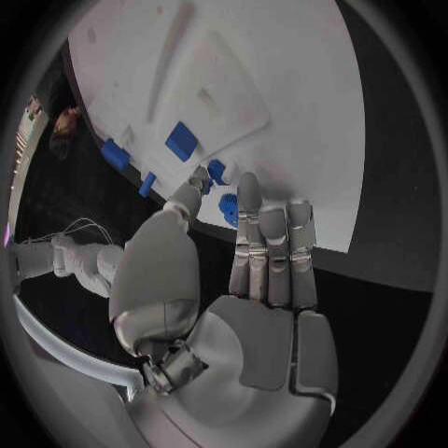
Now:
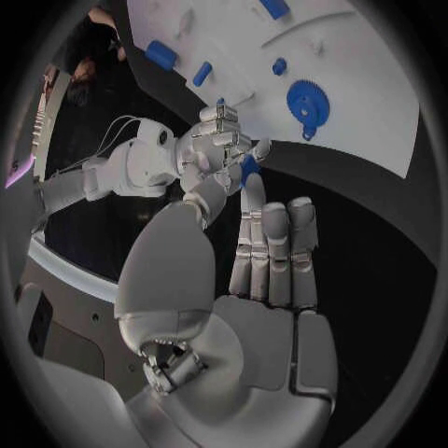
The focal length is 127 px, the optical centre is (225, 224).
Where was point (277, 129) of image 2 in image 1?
[223, 221]
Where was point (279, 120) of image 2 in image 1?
[222, 216]
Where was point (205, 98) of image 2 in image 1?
[158, 192]
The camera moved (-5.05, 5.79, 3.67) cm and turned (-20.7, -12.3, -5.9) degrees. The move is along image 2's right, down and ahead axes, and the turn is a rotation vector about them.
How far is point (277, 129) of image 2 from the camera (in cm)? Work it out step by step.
Match in image 1: (223, 221)
Lens distortion: too large to triangulate
Estimated depth ≈ 22.8 cm
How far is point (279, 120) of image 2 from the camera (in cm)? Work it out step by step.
Match in image 1: (222, 216)
Lens distortion: too large to triangulate
Estimated depth ≈ 20.1 cm
